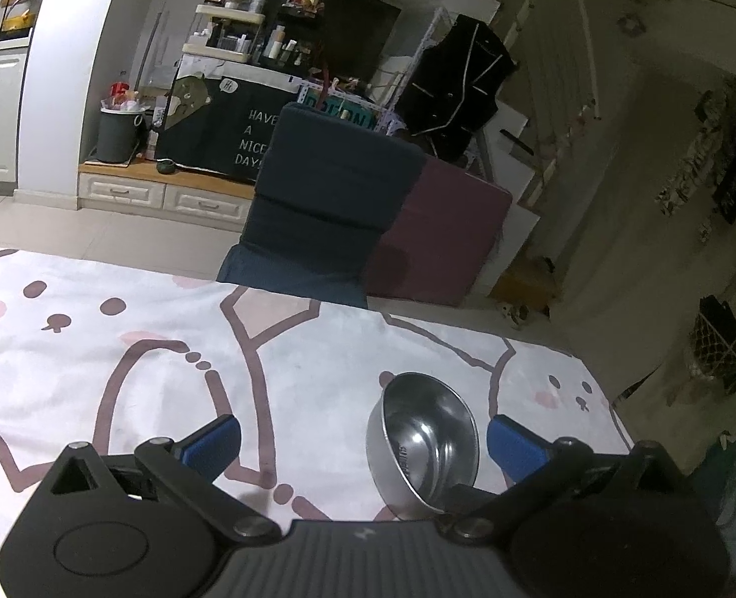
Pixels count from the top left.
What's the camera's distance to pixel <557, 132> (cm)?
185.9
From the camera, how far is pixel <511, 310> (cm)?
245.4
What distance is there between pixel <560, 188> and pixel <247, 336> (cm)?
272.3
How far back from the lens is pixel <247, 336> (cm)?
31.8
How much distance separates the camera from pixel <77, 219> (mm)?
1430
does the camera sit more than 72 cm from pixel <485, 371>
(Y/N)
N
